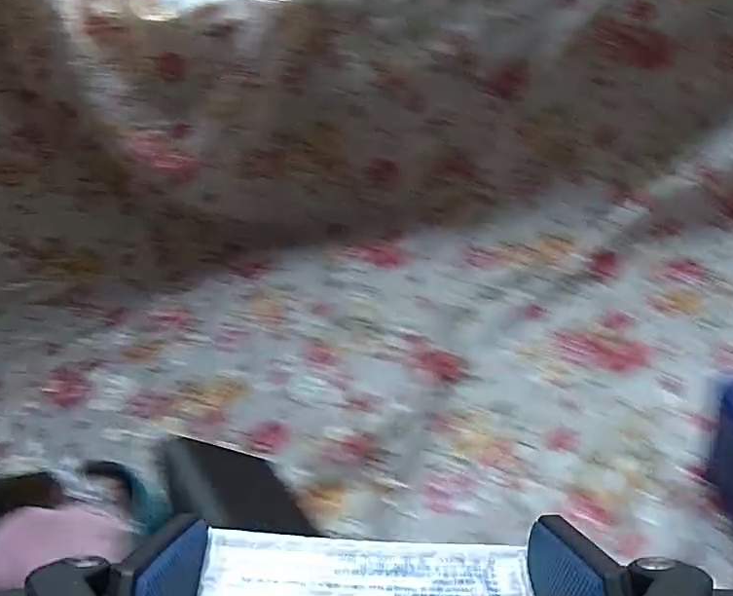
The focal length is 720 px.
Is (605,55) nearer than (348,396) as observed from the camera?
No

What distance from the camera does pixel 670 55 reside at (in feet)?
1.51

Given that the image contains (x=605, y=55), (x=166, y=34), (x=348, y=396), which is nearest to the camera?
(x=348, y=396)

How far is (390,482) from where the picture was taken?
35.2 centimetres

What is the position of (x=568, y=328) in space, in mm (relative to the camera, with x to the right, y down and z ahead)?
(118, 17, 415)

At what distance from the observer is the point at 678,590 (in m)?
0.08

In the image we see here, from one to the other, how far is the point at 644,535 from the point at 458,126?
1.053 ft

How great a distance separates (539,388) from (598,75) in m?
0.23

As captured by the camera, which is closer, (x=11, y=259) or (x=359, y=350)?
(x=359, y=350)

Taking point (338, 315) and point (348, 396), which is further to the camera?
point (338, 315)

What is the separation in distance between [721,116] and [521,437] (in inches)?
11.18

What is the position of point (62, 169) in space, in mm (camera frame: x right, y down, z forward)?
(-244, -106, 546)

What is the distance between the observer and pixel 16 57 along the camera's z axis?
1.688ft

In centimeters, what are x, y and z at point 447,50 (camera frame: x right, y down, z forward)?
(5.7, -17.7, 49.7)

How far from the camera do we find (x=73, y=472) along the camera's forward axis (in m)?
0.36

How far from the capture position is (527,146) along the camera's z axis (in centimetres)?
50.5

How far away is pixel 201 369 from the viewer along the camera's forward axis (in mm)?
464

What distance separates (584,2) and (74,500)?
45.0 centimetres

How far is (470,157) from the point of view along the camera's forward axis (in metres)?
0.52

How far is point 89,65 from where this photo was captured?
0.51m

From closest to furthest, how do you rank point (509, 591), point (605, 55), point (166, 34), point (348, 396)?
point (509, 591)
point (348, 396)
point (605, 55)
point (166, 34)

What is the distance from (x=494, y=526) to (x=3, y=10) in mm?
515

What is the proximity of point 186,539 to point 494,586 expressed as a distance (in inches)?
2.13
